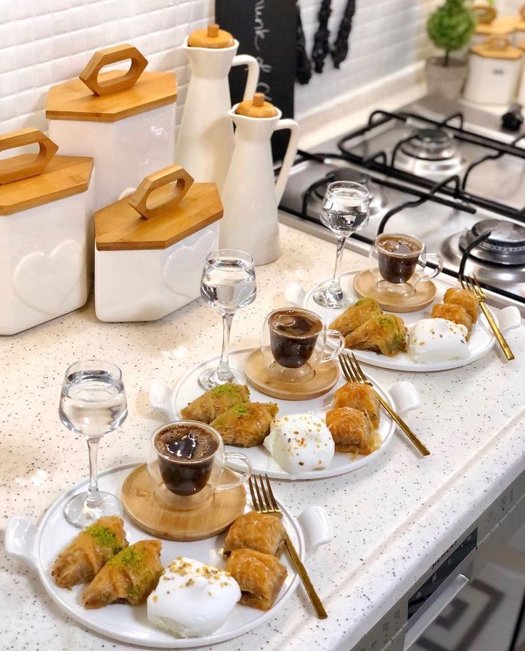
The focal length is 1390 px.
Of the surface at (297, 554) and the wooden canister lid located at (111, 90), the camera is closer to the surface at (297, 554).
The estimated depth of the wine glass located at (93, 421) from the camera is 1.32 metres.
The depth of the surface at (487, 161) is 2.25 metres.
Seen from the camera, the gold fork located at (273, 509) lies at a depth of 1.38 metres.
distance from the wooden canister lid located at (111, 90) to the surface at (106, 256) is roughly 0.22 metres
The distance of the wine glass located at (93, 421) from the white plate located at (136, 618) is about 0.19 metres.
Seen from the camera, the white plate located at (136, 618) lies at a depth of 1.28 metres.
